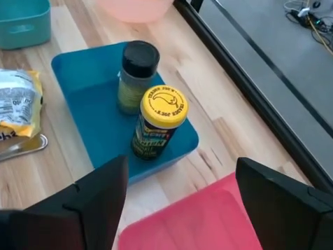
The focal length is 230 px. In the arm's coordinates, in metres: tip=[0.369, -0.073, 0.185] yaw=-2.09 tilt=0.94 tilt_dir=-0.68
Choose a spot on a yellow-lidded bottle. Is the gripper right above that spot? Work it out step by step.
Yellow-lidded bottle: pixel (159, 122)
Going straight down, the gripper lands at: (135, 227)
Error right in the picture ≈ 0.004 m
Error up in the picture ≈ 0.083 m
Picture right, in the arm's axes = (cos(yaw), sin(yaw)) = (cos(-2.09), sin(-2.09)) = (-0.496, -0.868)
Picture up, in the arm's axes = (-sin(yaw), cos(yaw)) = (0.868, -0.496)
Move = error right × picture right + error up × picture up = 0.004 × (-0.496, -0.868) + 0.083 × (0.868, -0.496) = (0.070, -0.045) m
New position = tip + move = (0.369, -0.073) + (0.070, -0.045) = (0.439, -0.118) m
Length of the move = √(0.070² + (-0.045)²) = 0.083 m
Lined up (within 0.02 m)? 0.083 ≥ 0.02, so no
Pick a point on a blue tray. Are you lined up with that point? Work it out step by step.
Blue tray: pixel (89, 92)
Going straight down, the gripper lands at: (135, 227)
Error right in the picture ≈ -0.087 m
Error up in the picture ≈ 0.190 m
Picture right, in the arm's axes = (cos(yaw), sin(yaw)) = (cos(-2.09), sin(-2.09)) = (-0.496, -0.868)
Picture up, in the arm's axes = (-sin(yaw), cos(yaw)) = (0.868, -0.496)
Move = error right × picture right + error up × picture up = -0.087 × (-0.496, -0.868) + 0.190 × (0.868, -0.496) = (0.208, -0.019) m
New position = tip + move = (0.369, -0.073) + (0.208, -0.019) = (0.577, -0.092) m
Length of the move = √(0.208² + (-0.019)²) = 0.209 m
Lined up (within 0.02 m)? 0.209 ≥ 0.02, so no
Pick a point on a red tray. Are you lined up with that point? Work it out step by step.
Red tray: pixel (190, 224)
Going straight down, the gripper lands at: (135, 227)
Error right in the picture ≈ 0.069 m
Error up in the picture ≈ 0.007 m
Picture right, in the arm's axes = (cos(yaw), sin(yaw)) = (cos(-2.09), sin(-2.09)) = (-0.496, -0.868)
Picture up, in the arm's axes = (-sin(yaw), cos(yaw)) = (0.868, -0.496)
Move = error right × picture right + error up × picture up = 0.069 × (-0.496, -0.868) + 0.007 × (0.868, -0.496) = (-0.028, -0.063) m
New position = tip + move = (0.369, -0.073) + (-0.028, -0.063) = (0.341, -0.136) m
Length of the move = √((-0.028)² + (-0.063)²) = 0.069 m
Lined up (within 0.02 m)? 0.069 ≥ 0.02, so no
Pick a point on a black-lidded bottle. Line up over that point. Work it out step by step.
Black-lidded bottle: pixel (135, 77)
Going straight down, the gripper lands at: (135, 227)
Error right in the picture ≈ -0.022 m
Error up in the picture ≈ 0.156 m
Picture right, in the arm's axes = (cos(yaw), sin(yaw)) = (cos(-2.09), sin(-2.09)) = (-0.496, -0.868)
Picture up, in the arm's axes = (-sin(yaw), cos(yaw)) = (0.868, -0.496)
Move = error right × picture right + error up × picture up = -0.022 × (-0.496, -0.868) + 0.156 × (0.868, -0.496) = (0.146, -0.058) m
New position = tip + move = (0.369, -0.073) + (0.146, -0.058) = (0.515, -0.131) m
Length of the move = √(0.146² + (-0.058)²) = 0.157 m
Lined up before the move (within 0.02 m)? 0.157 ≥ 0.02, so no
